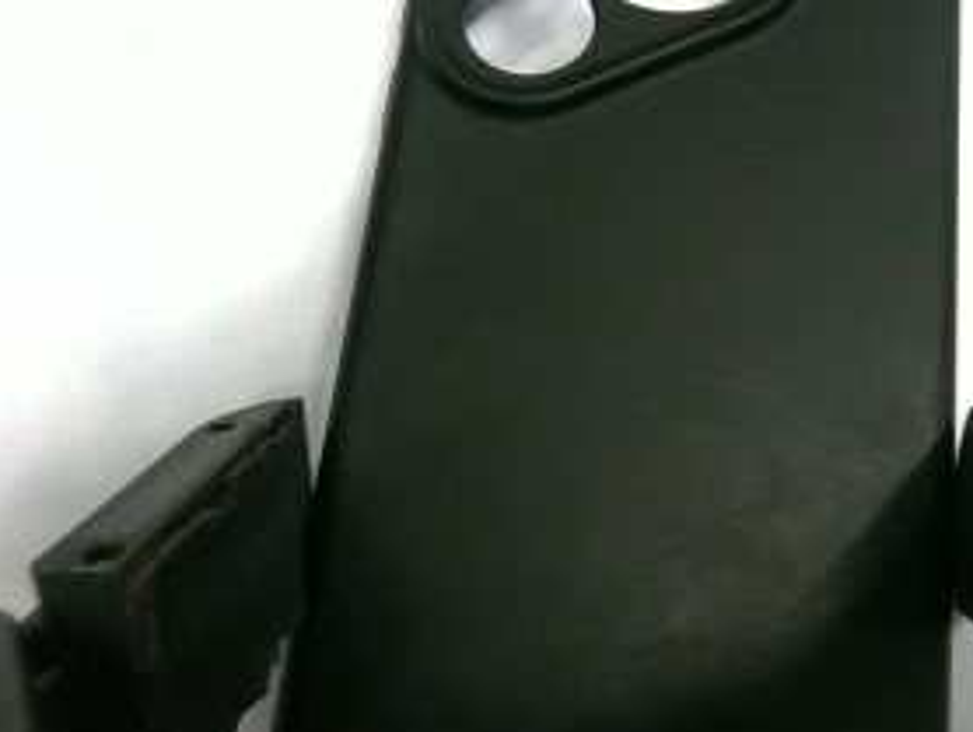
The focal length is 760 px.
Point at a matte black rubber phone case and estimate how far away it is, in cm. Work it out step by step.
Position in the image: (617, 649)
Edge pixels: (332, 414), (948, 423)
Span in pixels = sqrt((948 - 332)**2 + (423 - 414)**2) = 616 px
True span ~ 7.0 cm
Depth = focal length * true span / span in pixels = 760 * 7.0 / 616 = 8.6 cm
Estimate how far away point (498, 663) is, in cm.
8.1
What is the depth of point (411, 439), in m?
0.086
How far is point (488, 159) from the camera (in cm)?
9.1
